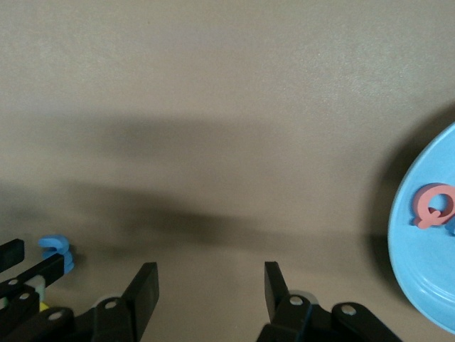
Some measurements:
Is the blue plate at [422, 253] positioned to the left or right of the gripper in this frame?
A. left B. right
B
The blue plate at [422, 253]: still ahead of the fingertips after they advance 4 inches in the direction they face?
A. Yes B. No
B
